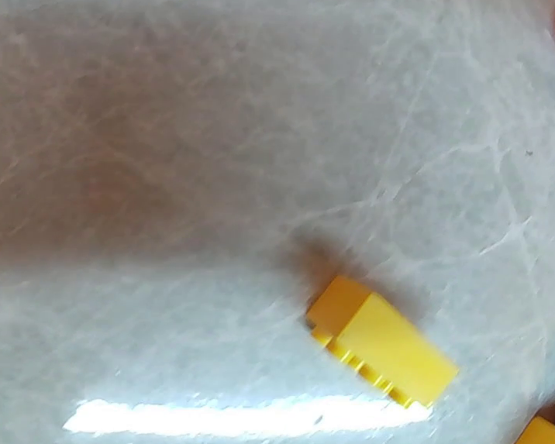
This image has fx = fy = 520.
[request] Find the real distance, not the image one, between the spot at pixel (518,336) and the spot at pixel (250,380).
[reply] Roughly 0.123 m
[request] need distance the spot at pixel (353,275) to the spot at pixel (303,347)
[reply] Roughly 0.032 m
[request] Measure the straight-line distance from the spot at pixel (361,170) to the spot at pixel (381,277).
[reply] Roughly 0.041 m
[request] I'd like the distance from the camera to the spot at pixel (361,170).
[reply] Roughly 0.188 m
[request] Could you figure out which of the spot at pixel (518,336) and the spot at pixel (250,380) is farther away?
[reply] The spot at pixel (518,336)
